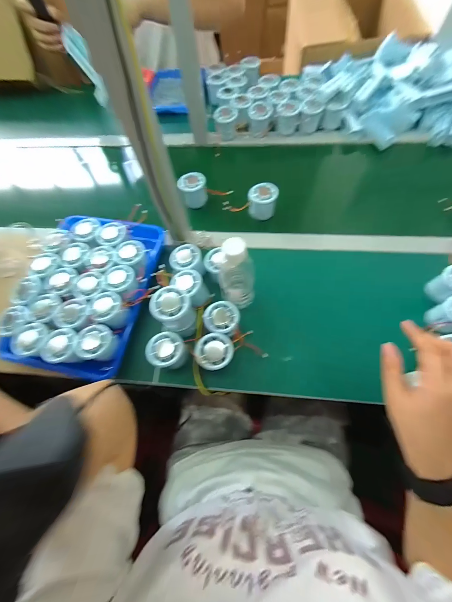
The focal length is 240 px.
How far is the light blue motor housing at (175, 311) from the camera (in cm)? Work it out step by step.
Opposite edges: (172, 285), (172, 331)
Actual size: about 7.4 cm
Apparent size = 331 - 285 = 46 px
Distance from the camera = focal length * actual size / apparent size = 240 * 7.4 / 46 = 38.6 cm
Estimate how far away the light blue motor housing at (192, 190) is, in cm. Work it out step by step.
Opposite edges: (192, 172), (192, 209)
Actual size: about 8.8 cm
Apparent size = 209 - 172 = 37 px
Distance from the camera = focal length * actual size / apparent size = 240 * 8.8 / 37 = 57.1 cm
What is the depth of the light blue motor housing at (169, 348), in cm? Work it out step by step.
Opposite edges: (145, 350), (188, 350)
Actual size: about 7.6 cm
Apparent size = 188 - 145 = 43 px
Distance from the camera = focal length * actual size / apparent size = 240 * 7.6 / 43 = 42.4 cm
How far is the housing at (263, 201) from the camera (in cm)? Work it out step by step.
Opposite edges: (263, 182), (263, 221)
Actual size: about 8.7 cm
Apparent size = 221 - 182 = 39 px
Distance from the camera = focal length * actual size / apparent size = 240 * 8.7 / 39 = 53.5 cm
